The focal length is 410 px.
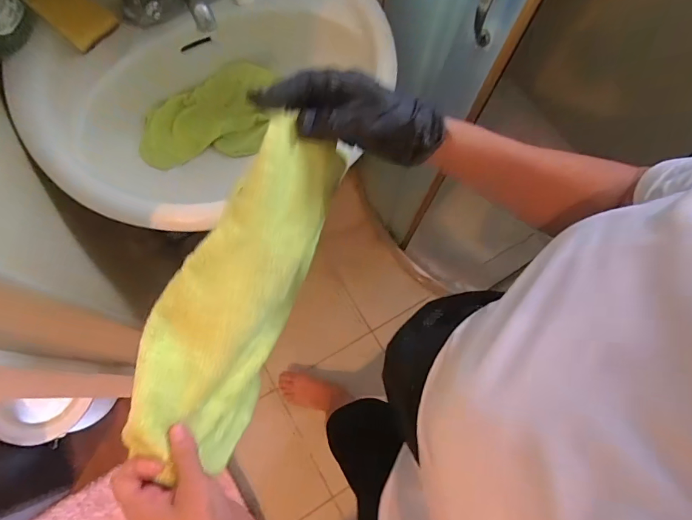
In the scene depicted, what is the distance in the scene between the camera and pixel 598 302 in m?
0.224

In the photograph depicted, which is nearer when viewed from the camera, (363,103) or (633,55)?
(363,103)

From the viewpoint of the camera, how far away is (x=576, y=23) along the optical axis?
3.648 ft

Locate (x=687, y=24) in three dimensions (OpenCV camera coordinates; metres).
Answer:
(0.967, -0.666, 1.151)

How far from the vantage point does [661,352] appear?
0.598ft

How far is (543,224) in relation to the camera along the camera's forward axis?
0.400 metres

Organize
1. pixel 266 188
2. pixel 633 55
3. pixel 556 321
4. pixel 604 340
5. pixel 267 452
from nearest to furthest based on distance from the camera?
pixel 604 340
pixel 556 321
pixel 266 188
pixel 267 452
pixel 633 55

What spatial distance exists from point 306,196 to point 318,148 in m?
0.043

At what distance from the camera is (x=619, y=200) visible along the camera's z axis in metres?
0.365

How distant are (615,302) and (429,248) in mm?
1117

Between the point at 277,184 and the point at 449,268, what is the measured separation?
1096mm

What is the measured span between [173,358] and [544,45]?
4.287 ft

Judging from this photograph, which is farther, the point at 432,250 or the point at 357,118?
the point at 432,250

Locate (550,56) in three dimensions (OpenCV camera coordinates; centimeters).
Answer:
(61.3, -60.8, 121.6)

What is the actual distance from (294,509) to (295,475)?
8.5cm

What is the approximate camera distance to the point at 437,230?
1291mm

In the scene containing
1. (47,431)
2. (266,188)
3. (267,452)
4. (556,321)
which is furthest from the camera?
(267,452)

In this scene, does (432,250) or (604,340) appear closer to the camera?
(604,340)

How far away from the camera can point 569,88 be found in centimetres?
133.3

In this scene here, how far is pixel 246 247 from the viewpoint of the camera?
1.082 feet

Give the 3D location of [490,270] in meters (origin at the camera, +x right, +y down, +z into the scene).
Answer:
(0.470, 0.032, 1.318)

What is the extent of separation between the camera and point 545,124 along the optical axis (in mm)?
1461
